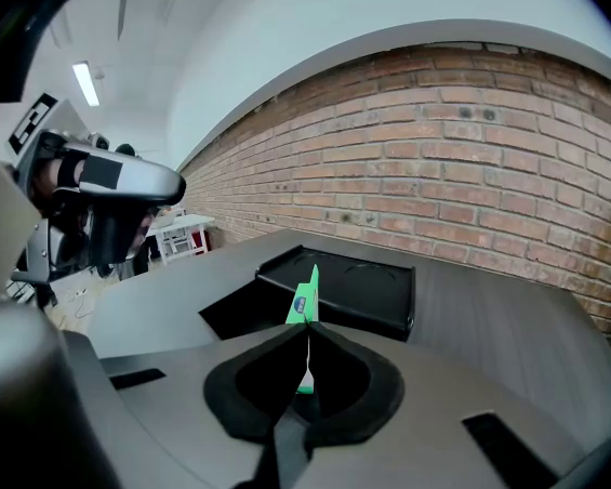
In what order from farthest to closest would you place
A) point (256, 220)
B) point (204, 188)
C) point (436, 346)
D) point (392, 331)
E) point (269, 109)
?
point (204, 188) > point (256, 220) > point (269, 109) > point (436, 346) > point (392, 331)

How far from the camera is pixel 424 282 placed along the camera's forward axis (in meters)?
0.33

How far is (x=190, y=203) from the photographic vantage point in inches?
88.58

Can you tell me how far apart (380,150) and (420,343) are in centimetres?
53.3

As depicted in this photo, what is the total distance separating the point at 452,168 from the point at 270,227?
2.896ft

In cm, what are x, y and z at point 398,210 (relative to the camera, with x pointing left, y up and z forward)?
(-30.0, 11.0, 47.8)

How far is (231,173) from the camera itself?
1.12 meters

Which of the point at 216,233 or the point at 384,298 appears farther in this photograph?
the point at 216,233

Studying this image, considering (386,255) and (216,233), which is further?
(216,233)

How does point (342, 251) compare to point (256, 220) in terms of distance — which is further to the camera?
point (256, 220)

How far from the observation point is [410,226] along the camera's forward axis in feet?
1.53

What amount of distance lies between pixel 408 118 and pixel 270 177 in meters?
0.69

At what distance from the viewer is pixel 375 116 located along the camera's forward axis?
0.43m

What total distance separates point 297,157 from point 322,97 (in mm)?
274

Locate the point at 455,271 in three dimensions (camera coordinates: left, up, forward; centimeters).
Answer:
(-42.4, -7.7, 36.0)

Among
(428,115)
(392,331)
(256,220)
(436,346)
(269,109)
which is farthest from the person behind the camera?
(256,220)

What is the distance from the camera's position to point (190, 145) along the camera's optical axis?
1306 millimetres

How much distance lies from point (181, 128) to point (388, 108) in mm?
2418

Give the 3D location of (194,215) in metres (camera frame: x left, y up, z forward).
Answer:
(1.235, 0.313, 1.606)

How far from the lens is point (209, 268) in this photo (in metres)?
0.44

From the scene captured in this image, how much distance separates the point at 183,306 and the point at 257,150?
0.89 meters

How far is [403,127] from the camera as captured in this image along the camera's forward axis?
0.39 metres

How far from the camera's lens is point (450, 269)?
1.212 ft
